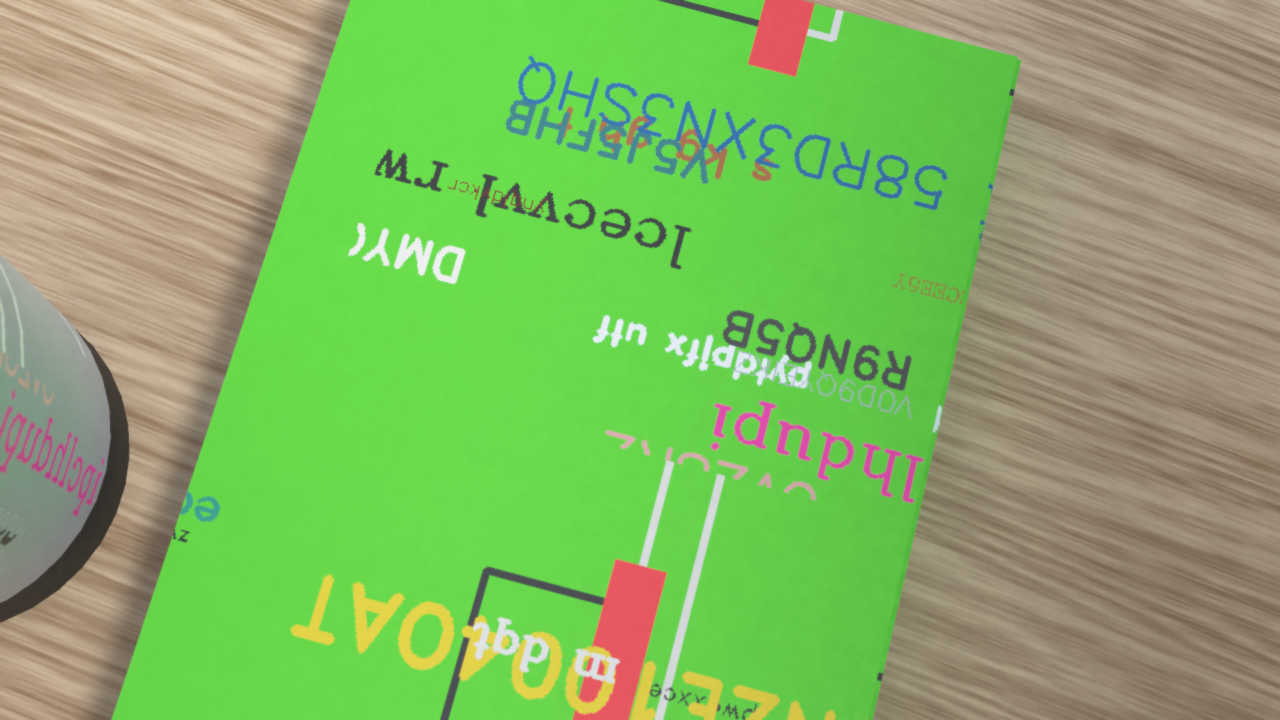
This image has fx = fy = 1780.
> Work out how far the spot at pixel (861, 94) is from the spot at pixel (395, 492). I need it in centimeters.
11.3cm.
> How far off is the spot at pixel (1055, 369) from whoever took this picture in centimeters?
33.9cm.
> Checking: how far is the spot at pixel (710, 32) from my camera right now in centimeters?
33.2cm.
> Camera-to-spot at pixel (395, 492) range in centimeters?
30.8cm.
